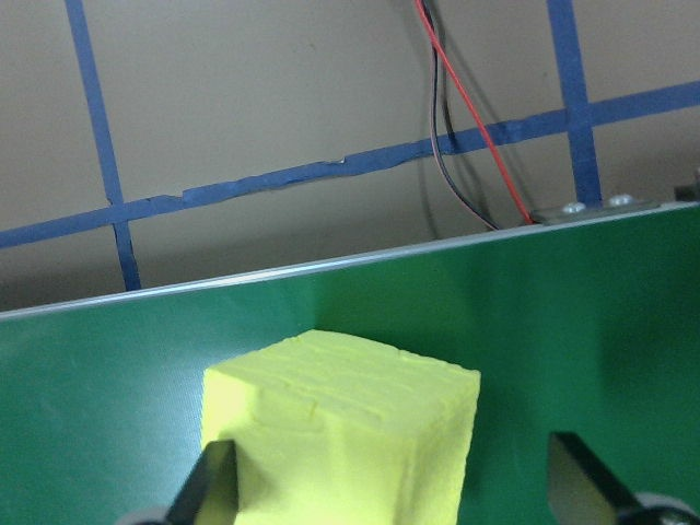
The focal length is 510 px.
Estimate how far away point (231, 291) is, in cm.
19.1
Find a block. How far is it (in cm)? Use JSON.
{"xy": [338, 438], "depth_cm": 12.4}
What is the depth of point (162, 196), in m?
0.271
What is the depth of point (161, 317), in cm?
20.0
